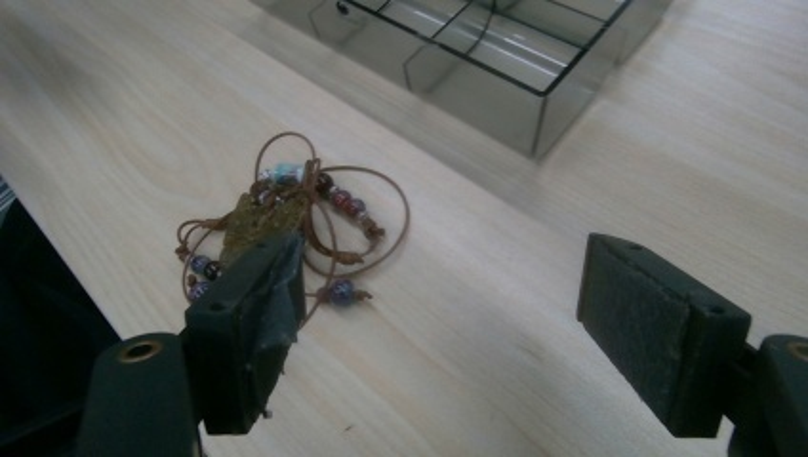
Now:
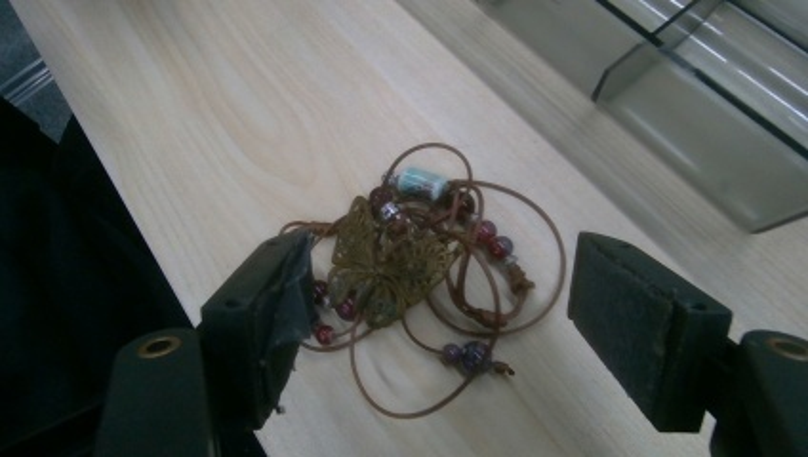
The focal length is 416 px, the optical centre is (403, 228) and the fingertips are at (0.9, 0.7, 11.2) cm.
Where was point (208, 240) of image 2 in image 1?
[123, 254]
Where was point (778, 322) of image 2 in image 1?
[572, 222]
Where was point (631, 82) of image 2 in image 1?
[444, 78]
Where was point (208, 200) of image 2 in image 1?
[123, 224]
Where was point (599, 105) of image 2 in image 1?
[422, 97]
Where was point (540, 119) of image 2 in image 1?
[382, 115]
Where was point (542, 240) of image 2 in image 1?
[389, 198]
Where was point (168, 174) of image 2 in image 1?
[89, 210]
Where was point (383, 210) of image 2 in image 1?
[261, 197]
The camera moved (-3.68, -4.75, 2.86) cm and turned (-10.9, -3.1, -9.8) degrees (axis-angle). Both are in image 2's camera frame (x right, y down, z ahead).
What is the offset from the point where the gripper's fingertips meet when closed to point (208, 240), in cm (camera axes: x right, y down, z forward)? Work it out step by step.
Same point in image 1: (123, 254)
Lens distortion: small
With the camera's turn undone = (123, 254) rotated by (10.9, 3.1, 9.8) degrees = (157, 130)
Shift in y = 130 − 240 = -110 px
Pixels from centre = 130 − 228 = -98 px
Depth = (focal length × move down − pixels from centre × move ahead) ÷ shift = (416 × (-4.75) − (-98) × 2.86) ÷ (-110) = (-1976 − (-280.28)) ÷ (-110) = -1695.72 ÷ (-110) = 15.4 cm
Right of the camera = (x − centre x) × depth ÷ focal length = (208 − 403) × 15.4 ÷ 416 = -7.2 cm
Down from the camera = (y − centre y) × depth ÷ focal length = (240 − 228) × 15.4 ÷ 416 = 0.4 cm
Offset = (right, down, depth) − fingertips = (-7.2, 0.4, 15.4) − (0.9, 0.7, 11.2) = (-8.1, -0.3, 4.2) cm
Between the fingers? no
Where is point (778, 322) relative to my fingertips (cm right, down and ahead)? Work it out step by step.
Same point in image 1: (572, 222)
Lens distortion: small
With the camera's turn undone = (572, 222) rotated by (10.9, 3.1, 9.8) degrees = (607, 173)
Shift in x = 607 − 778 = -171 px
Pixels from centre = 607 − 403 = 204 px
Depth = (focal length × move right − pixels from centre × move ahead) ÷ shift = (416 × (-3.68) − 204 × 2.86) ÷ (-171) = (-1530.88 − 583.44) ÷ (-171) = -2114.32 ÷ (-171) = 12.4 cm
Right of the camera = (x − centre x) × depth ÷ focal length = (778 − 403) × 12.4 ÷ 416 = 11.2 cm
Down from the camera = (y − centre y) × depth ÷ focal length = (322 − 228) × 12.4 ÷ 416 = 2.8 cm
Offset = (right, down, depth) − fingertips = (11.2, 2.8, 12.4) − (0.9, 0.7, 11.2) = (10.3, 2.1, 1.2) cm
Between the fingers? no
